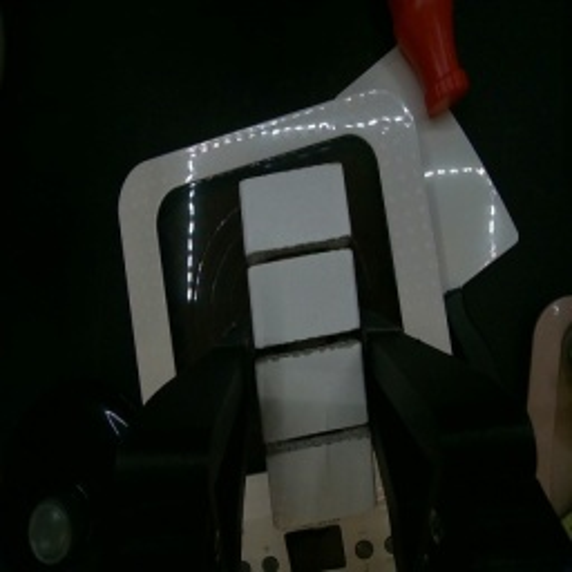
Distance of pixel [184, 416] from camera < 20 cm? Yep
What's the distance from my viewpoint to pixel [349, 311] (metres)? 0.112
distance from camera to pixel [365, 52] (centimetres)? 21.0
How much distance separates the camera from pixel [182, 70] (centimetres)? 23.0
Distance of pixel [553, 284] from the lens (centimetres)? 20.1
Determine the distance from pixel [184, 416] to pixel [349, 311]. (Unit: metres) 0.057
